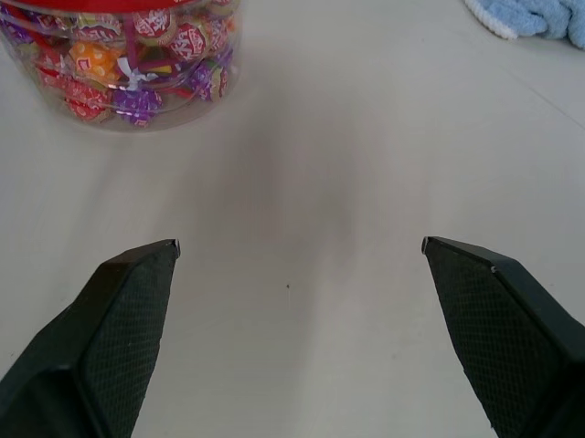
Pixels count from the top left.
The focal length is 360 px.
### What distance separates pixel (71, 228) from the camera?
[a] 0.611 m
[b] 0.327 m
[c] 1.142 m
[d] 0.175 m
d

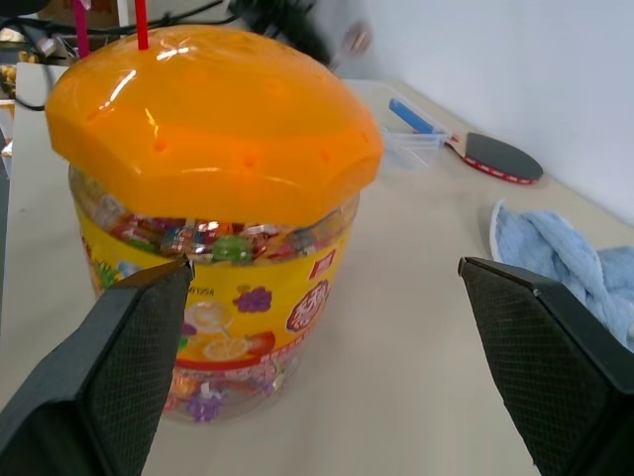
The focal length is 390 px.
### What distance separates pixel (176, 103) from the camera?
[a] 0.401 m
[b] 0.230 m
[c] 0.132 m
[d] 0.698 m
c

